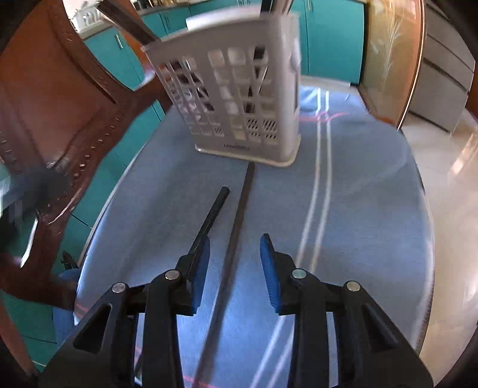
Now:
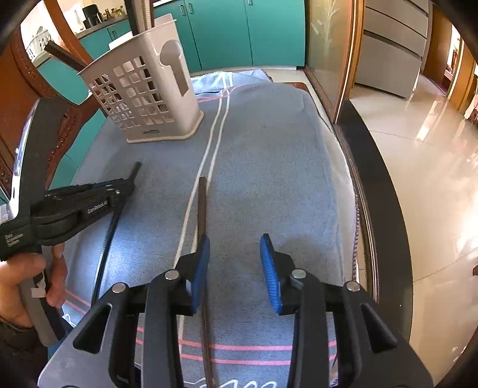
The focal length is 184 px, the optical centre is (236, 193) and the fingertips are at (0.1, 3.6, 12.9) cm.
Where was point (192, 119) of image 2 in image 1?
[294, 143]
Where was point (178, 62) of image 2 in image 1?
[298, 68]
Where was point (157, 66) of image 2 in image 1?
[284, 69]
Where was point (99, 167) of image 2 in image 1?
[160, 175]
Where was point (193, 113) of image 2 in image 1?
[295, 137]
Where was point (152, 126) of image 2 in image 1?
[242, 141]
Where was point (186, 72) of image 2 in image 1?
[299, 85]
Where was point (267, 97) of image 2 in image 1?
[374, 137]
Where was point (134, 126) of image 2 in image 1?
[214, 134]
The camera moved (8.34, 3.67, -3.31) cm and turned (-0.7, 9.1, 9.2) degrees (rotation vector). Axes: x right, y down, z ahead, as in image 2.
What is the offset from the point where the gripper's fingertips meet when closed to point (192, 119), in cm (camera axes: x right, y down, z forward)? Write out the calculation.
Same point in image 1: (294, 143)
Lens distortion: too large to triangulate
Depth ≈ 23.2 cm
Right of the camera ≈ -6.1 cm
Down from the camera ≈ -10.2 cm
From the fingertips = (right, down, depth) − fingertips = (-6.1, -10.2, 23.2) − (0.1, 3.6, 12.9) = (-6.2, -13.8, 10.3) cm
Would closing now pinch that exact spot? no
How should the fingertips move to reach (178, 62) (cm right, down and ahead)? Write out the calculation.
Same point in image 1: (298, 68)
Lens distortion: too large to triangulate
Depth ≈ 16.6 cm
Right of the camera ≈ -6.8 cm
Down from the camera ≈ -15.4 cm
From the fingertips = (right, down, depth) − fingertips = (-6.8, -15.4, 16.6) − (0.1, 3.6, 12.9) = (-6.9, -19.0, 3.7) cm
Would closing now pinch that exact spot? no
